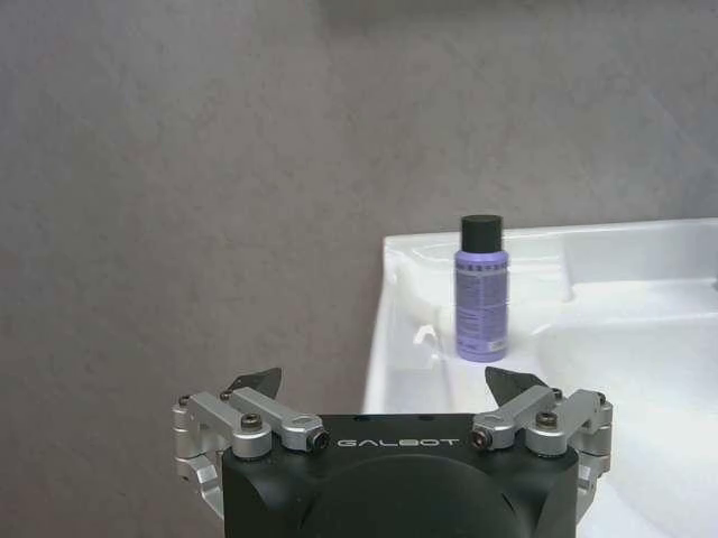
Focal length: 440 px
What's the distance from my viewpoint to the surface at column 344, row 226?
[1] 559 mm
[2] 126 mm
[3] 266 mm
1

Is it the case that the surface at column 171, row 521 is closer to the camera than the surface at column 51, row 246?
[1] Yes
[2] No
2

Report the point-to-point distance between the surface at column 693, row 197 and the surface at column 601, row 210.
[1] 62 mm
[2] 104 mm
2

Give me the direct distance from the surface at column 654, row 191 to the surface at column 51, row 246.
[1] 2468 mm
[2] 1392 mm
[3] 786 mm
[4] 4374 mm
3

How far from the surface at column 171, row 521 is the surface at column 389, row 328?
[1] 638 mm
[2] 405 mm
1

